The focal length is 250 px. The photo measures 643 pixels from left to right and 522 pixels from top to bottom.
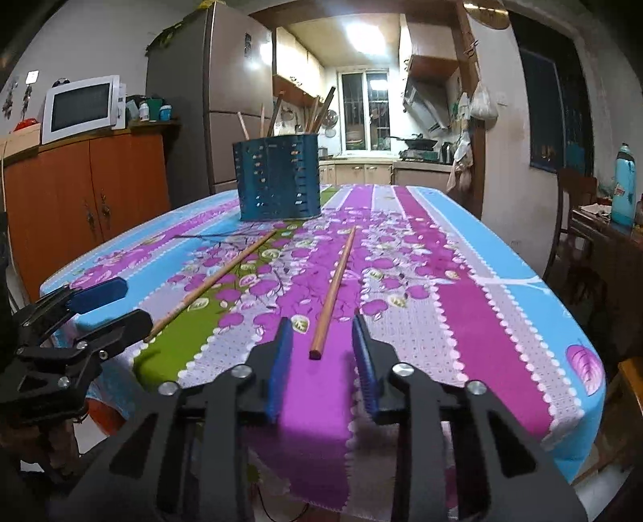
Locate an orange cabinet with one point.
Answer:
(80, 193)

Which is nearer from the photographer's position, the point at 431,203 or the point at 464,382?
the point at 464,382

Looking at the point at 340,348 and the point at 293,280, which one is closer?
the point at 340,348

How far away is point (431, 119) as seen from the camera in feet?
6.701

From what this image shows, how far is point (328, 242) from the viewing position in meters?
0.296

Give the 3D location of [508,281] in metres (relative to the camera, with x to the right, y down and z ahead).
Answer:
(0.179, 0.015, 0.187)

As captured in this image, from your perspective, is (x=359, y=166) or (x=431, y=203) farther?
(x=359, y=166)

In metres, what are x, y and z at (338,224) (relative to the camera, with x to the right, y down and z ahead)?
(0.023, -0.061, 0.361)

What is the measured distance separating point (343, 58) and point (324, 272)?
365.4cm

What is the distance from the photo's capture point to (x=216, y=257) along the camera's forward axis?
273 mm

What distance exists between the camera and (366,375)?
0.083m

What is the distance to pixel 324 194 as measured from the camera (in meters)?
0.613

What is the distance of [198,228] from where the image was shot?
405 millimetres

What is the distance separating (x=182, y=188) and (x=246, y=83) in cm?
65.6

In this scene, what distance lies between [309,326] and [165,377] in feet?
0.325

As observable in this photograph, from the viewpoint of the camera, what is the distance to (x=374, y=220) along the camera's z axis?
14.83 inches

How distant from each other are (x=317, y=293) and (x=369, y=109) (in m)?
3.845

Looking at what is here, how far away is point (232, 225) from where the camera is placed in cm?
39.7

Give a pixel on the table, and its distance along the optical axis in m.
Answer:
(482, 305), 0.160 m
